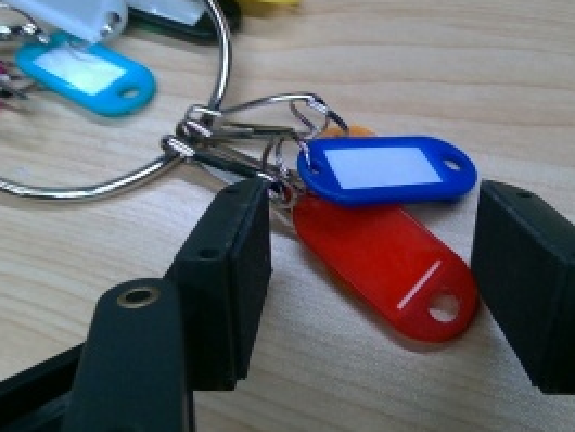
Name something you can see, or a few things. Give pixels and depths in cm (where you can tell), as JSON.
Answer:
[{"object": "blue tag", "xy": [385, 170], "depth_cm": 11.2}, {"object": "large metal key ring", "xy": [90, 192]}, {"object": "red tag", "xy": [385, 265], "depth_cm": 10.5}]

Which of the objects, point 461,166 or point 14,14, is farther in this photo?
point 14,14

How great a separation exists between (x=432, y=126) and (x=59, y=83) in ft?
0.362

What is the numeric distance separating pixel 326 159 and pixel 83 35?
0.303ft

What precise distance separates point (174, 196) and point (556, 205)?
0.100 meters

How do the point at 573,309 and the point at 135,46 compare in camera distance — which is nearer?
the point at 573,309

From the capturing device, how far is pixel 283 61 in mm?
148

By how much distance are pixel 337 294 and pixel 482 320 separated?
0.110 ft

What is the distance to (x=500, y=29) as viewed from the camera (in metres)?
0.147

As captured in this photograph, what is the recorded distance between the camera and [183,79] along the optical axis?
0.148 meters

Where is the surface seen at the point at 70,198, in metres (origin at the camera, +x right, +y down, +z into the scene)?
(-0.056, -0.005, 0.129)

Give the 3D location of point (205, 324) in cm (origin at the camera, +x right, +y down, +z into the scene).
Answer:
(-1.2, 1.6, 7.2)

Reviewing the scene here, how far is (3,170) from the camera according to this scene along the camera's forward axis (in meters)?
0.137

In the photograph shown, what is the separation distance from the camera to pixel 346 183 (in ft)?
0.353

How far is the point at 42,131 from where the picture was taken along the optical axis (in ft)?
0.467

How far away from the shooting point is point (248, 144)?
13.3 cm

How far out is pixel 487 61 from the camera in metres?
0.141

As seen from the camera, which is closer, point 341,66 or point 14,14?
point 341,66
